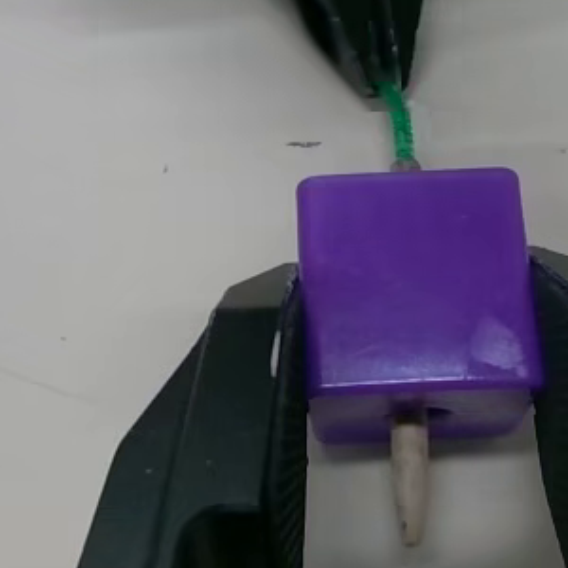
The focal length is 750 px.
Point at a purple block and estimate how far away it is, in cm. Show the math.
Pixel: (413, 260)
Opposite edges: (411, 173), (425, 405)
Apparent span = sqrt((425 - 411)^2 + (405 - 173)^2) = 232 px
Actual span ≈ 2.9 cm
Distance from the camera = focal length * actual span / apparent span = 750 * 2.9 / 232 = 9.4 cm
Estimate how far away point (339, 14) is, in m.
0.118
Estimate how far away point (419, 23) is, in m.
0.122
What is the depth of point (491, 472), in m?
0.098
